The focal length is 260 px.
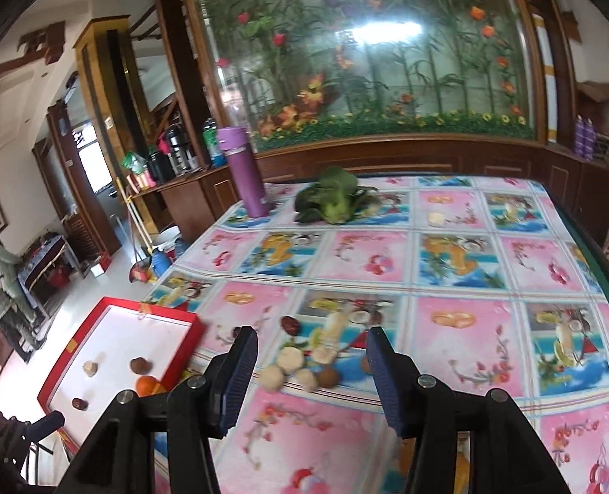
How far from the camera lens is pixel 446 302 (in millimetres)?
265

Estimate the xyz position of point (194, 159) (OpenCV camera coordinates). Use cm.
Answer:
(-75.1, -61.1, 157.7)

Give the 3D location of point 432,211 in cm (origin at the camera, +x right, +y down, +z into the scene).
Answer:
(24.1, -7.1, 44.0)

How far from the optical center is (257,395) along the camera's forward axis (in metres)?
0.227

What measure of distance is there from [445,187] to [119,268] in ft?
10.664

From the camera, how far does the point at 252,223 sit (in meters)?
0.577

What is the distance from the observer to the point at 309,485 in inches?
5.48

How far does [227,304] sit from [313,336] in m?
0.150

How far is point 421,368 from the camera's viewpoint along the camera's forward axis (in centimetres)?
20.9

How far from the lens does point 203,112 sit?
1.457m

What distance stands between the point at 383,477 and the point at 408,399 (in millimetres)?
153

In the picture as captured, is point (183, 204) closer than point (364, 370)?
No

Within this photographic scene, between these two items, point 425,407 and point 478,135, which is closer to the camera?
point 425,407

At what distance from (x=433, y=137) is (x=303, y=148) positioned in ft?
2.204

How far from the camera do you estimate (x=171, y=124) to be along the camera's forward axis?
173.0 cm

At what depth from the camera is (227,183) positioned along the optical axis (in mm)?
1530

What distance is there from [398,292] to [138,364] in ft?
1.138

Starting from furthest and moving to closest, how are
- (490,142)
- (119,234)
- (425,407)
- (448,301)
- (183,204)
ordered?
1. (119,234)
2. (183,204)
3. (490,142)
4. (448,301)
5. (425,407)

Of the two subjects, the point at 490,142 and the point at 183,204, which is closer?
the point at 490,142

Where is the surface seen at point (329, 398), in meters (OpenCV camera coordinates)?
(0.023, 0.141, 0.210)

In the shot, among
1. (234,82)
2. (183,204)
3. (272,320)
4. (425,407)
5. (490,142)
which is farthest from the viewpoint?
(183,204)

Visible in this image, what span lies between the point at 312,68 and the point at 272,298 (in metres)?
1.257

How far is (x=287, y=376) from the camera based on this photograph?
0.239 metres
